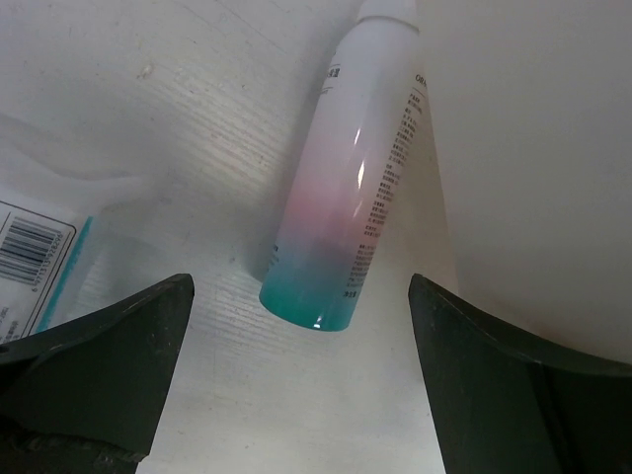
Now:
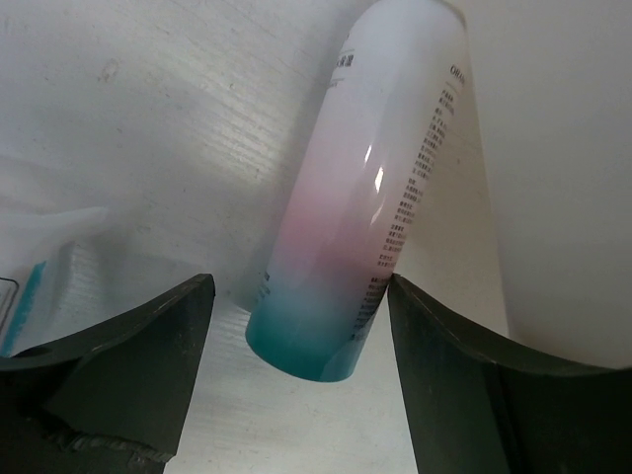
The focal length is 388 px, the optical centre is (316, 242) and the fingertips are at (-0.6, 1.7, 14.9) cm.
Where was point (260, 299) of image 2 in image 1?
[270, 267]
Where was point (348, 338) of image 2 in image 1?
[342, 294]
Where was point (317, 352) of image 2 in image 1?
[319, 306]
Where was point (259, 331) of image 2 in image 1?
[267, 288]
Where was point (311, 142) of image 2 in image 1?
[307, 136]
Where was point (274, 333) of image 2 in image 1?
[283, 292]
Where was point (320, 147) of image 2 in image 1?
[315, 140]
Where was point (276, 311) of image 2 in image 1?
[284, 276]
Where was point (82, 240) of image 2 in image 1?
[117, 206]
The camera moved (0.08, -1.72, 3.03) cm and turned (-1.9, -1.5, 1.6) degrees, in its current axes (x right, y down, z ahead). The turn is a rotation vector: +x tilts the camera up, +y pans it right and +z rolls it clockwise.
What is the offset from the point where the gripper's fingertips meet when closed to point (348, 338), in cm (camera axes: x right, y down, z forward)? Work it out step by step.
In image 1: (342, 294)
Lens distortion: small
With the camera's turn undone = (342, 294) rotated by (1.9, 1.5, -1.6) degrees = (353, 280)
Parallax in y = 280 - 338 = -58 px
Pixels from centre = 280 - 242 = 38 px
Depth = (focal length * move down - pixels from centre * move ahead) / parallax = (388 * (-1.72) - 38 * 3.03) / (-58) = (-667.36 - 115.14) / (-58) = -782.5 / (-58) = 13.5 cm
Right of the camera = (x - centre x) * depth / focal length = (348 - 316) * 13.5 / 388 = 1.1 cm
Down from the camera = (y - centre y) * depth / focal length = (338 - 242) * 13.5 / 388 = 3.3 cm
From the fingertips = (right, down, depth) - fingertips = (1.1, 3.3, 13.5) - (-0.6, 1.7, 14.9) = (1.7, 1.6, -1.4) cm
Between the fingers? yes
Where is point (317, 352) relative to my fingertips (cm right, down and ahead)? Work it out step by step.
In image 1: (319, 306)
Lens distortion: small
With the camera's turn undone = (319, 306) rotated by (1.9, 1.5, -1.6) degrees = (331, 293)
Parallax in y = 293 - 352 = -59 px
Pixels from centre = 293 - 242 = 51 px
Depth = (focal length * move down - pixels from centre * move ahead) / parallax = (388 * (-1.72) - 51 * 3.03) / (-59) = (-667.36 - 154.53) / (-59) = -821.89 / (-59) = 13.9 cm
Right of the camera = (x - centre x) * depth / focal length = (317 - 316) * 13.9 / 388 = 0.0 cm
Down from the camera = (y - centre y) * depth / focal length = (352 - 242) * 13.9 / 388 = 3.9 cm
From the fingertips = (right, down, depth) - fingertips = (0.0, 3.9, 13.9) - (-0.6, 1.7, 14.9) = (0.6, 2.2, -1.0) cm
Between the fingers? yes
